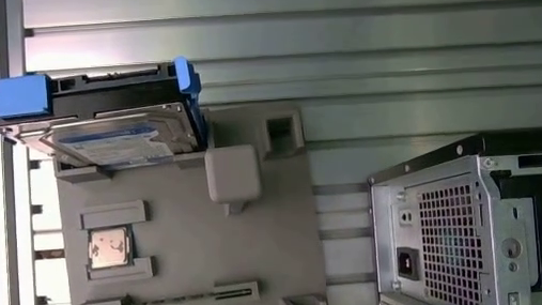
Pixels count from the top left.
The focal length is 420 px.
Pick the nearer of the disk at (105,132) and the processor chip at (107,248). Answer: The disk
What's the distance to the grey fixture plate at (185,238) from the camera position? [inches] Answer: Around 14.3 inches
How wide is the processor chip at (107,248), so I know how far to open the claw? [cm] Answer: Around 3.4 centimetres
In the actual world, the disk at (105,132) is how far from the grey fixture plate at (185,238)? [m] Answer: Around 0.140 metres
